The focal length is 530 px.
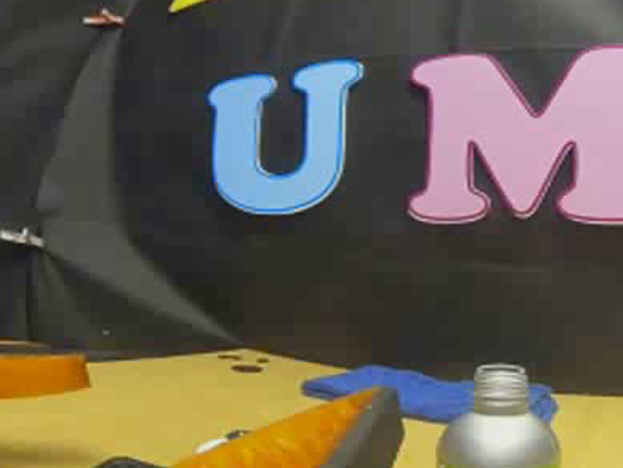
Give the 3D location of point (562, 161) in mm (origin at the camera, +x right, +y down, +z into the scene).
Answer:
(361, -126, 699)

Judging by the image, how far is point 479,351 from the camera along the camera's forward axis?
0.765 metres

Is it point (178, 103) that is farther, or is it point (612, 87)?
point (178, 103)

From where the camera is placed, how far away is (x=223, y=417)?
2.211 ft

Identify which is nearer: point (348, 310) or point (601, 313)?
point (601, 313)

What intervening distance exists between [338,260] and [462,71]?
41.8 centimetres

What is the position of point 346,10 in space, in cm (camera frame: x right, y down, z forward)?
(3.7, -49.3, 96.0)

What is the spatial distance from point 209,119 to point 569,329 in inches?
33.77

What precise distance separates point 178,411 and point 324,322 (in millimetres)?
347

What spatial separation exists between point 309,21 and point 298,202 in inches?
16.62

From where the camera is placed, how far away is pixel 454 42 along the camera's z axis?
817 millimetres

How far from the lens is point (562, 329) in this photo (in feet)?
2.252

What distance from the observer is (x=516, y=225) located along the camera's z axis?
28.96 inches

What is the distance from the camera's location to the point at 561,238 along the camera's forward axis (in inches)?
27.30

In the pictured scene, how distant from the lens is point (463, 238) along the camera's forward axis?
2.578ft

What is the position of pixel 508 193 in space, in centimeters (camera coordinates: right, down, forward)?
(29.1, -7.2, 74.4)

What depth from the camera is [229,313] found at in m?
1.073

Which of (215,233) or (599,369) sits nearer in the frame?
(599,369)

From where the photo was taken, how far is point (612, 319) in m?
0.642

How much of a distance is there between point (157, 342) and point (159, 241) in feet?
0.796

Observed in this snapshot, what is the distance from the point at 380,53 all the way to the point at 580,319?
622mm
